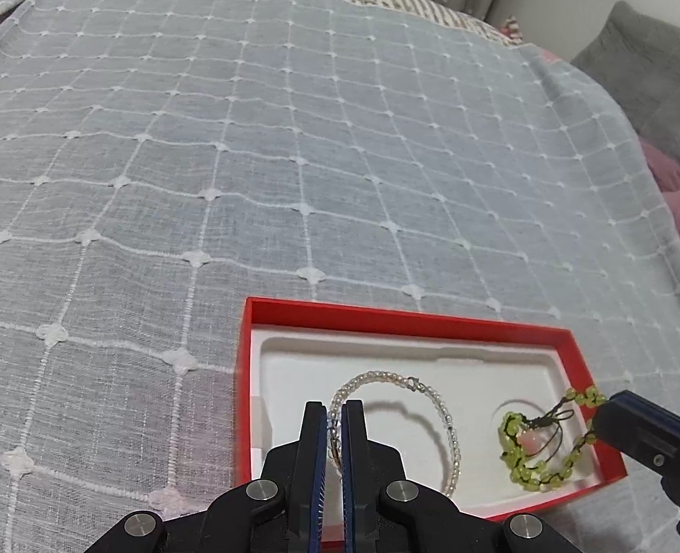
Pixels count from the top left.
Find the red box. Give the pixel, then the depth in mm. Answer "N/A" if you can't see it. (573, 344), 190 millimeters
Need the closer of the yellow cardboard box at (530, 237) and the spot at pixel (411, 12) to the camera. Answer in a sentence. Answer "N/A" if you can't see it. N/A
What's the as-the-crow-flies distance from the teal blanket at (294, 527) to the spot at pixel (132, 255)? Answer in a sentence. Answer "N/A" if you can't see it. N/A
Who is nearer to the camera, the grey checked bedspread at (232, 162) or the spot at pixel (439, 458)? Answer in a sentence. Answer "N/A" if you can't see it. Between the grey checked bedspread at (232, 162) and the spot at pixel (439, 458), the one closer to the camera is the spot at pixel (439, 458).
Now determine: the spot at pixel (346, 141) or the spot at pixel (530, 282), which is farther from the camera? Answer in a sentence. Out of the spot at pixel (346, 141) and the spot at pixel (530, 282), the one further from the camera is the spot at pixel (346, 141).
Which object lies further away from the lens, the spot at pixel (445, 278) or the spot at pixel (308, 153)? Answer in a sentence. When the spot at pixel (445, 278) and the spot at pixel (308, 153) are compared by camera distance, the farther is the spot at pixel (308, 153).
